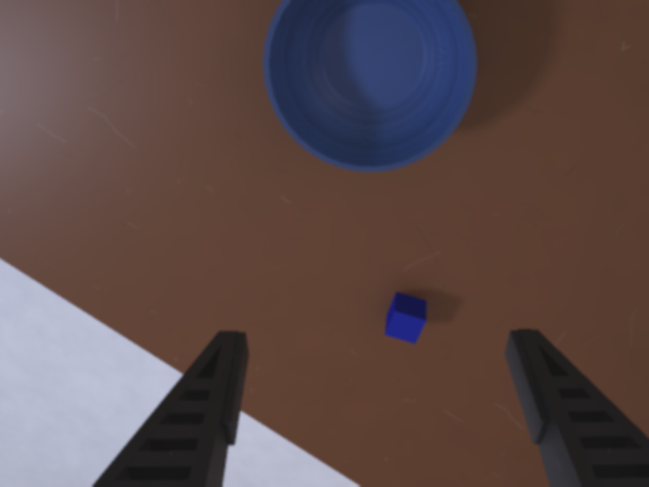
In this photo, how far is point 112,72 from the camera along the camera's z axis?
1.072 feet

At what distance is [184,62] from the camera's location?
317mm

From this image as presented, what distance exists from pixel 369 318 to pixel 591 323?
0.145 m

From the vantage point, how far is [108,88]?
332 mm

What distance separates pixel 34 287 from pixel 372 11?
138.5cm

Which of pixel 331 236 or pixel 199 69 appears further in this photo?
pixel 331 236

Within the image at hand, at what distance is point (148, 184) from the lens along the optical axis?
1.189 ft

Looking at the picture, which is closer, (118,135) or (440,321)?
(118,135)

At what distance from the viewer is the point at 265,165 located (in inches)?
13.49

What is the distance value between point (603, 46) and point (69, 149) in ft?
1.024

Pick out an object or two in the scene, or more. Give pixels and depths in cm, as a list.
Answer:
- block (406,318): 36.0 cm
- bowl (369,77): 30.1 cm

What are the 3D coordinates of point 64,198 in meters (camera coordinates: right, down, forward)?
(-0.173, -0.030, 0.378)

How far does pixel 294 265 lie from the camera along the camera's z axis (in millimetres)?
378

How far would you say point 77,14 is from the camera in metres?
0.312

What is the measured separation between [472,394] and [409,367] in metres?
0.052

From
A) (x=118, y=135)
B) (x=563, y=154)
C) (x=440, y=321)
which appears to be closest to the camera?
(x=563, y=154)

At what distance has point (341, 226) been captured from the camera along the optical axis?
0.356 m

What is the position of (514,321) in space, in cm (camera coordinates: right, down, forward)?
(12.6, 5.2, 37.4)
